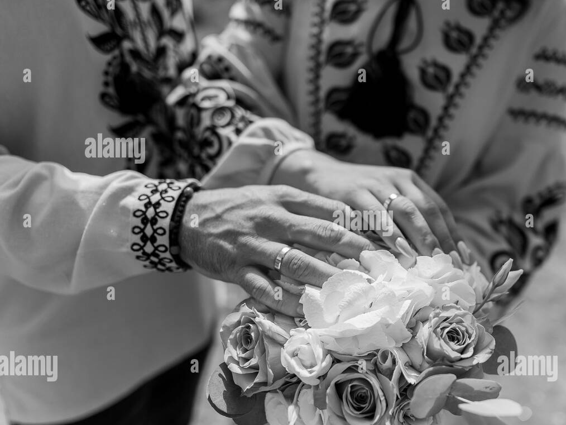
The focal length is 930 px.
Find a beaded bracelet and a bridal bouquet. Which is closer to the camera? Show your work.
Beaded bracelet: pixel (178, 223), depth ≈ 83.8 cm
Bridal bouquet: pixel (370, 359), depth ≈ 75.6 cm
Comparison: 75.6 < 83.8
Closer: bridal bouquet
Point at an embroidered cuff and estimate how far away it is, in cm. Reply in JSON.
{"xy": [156, 223], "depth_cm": 83.0}
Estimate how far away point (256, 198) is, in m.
0.843
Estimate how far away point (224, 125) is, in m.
0.962
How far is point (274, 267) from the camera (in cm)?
81.3
